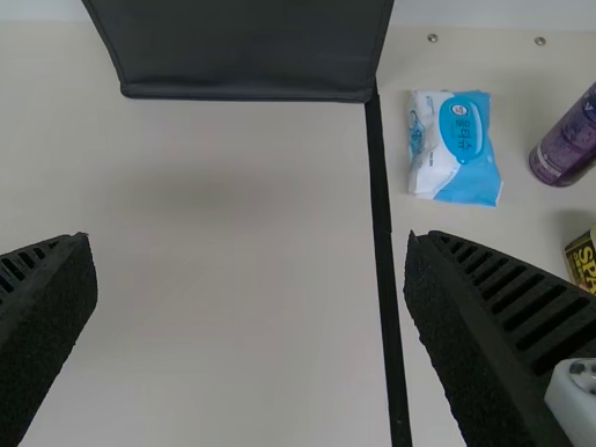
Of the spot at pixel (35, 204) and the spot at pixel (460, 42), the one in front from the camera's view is the spot at pixel (35, 204).
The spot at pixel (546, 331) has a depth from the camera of 8 centimetres.
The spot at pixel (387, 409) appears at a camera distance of 41 centimetres.
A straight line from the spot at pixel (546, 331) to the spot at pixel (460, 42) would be 59 centimetres long.
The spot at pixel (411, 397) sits 41 centimetres from the camera.
